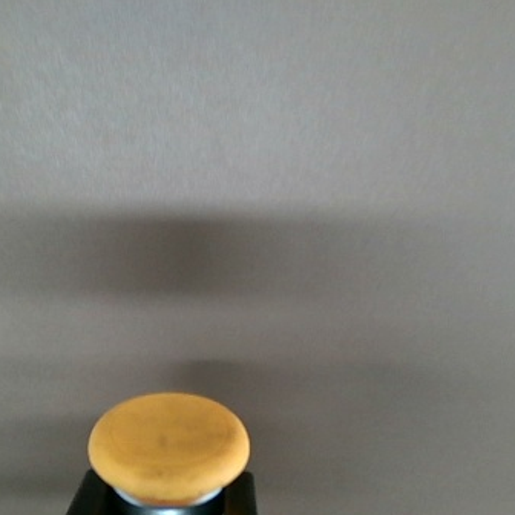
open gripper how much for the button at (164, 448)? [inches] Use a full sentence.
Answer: The width across the button at (164, 448) works out to 1.5 inches.
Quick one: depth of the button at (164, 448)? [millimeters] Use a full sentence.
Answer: Measured from the camera, the button at (164, 448) is 139 millimeters away.
